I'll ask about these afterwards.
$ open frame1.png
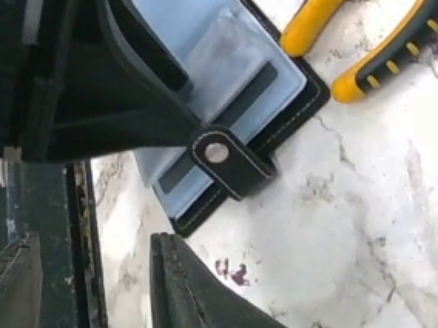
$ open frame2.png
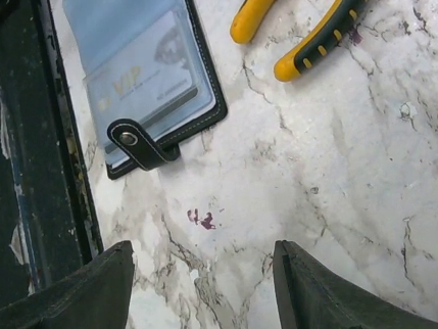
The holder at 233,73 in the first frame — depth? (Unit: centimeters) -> 29.8cm.
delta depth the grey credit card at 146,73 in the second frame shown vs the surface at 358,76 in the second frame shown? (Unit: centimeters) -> 6.4cm.
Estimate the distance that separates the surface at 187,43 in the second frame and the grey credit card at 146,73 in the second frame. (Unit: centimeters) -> 3.4cm.
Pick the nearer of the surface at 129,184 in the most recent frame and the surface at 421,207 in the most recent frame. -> The surface at 421,207 in the most recent frame.
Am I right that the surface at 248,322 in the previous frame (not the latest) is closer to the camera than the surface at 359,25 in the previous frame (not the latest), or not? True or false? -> True.
